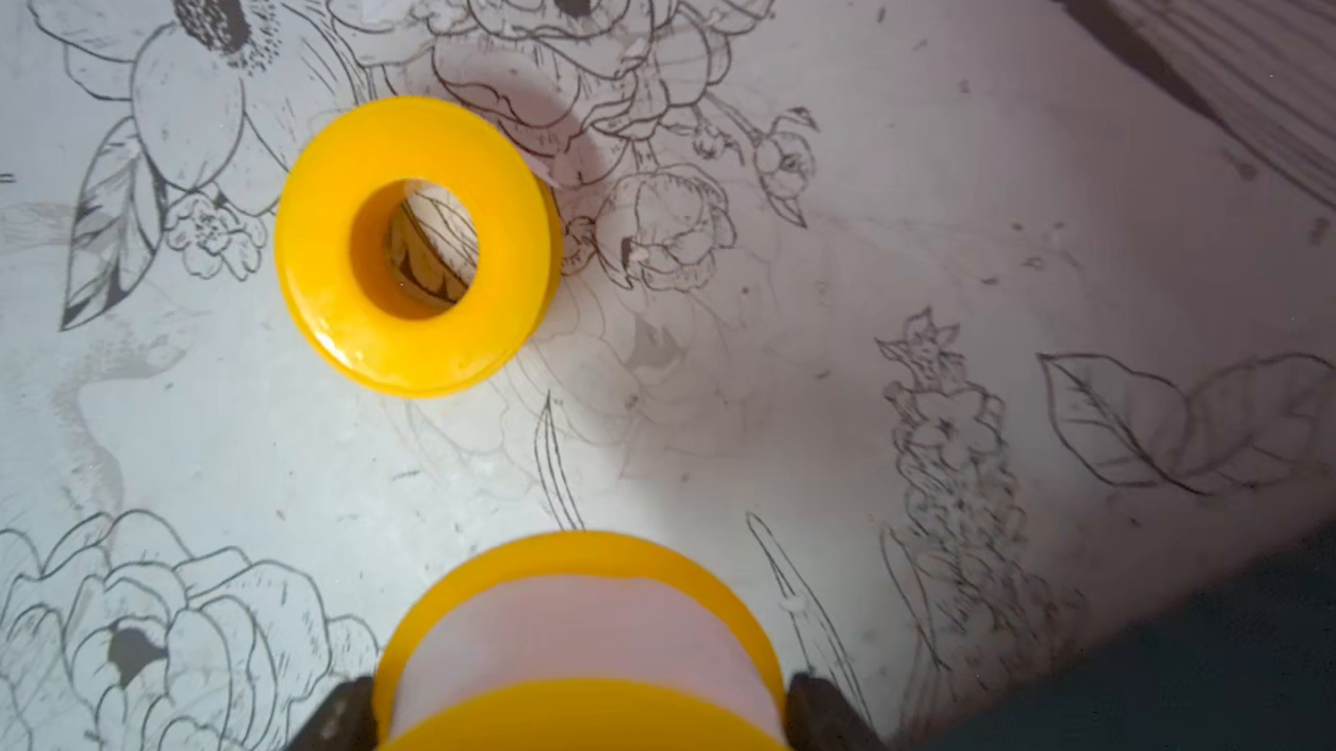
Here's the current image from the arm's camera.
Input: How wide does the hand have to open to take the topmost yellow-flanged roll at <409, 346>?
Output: About 0.058 m
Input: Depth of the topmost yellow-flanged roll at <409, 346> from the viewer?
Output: About 0.146 m
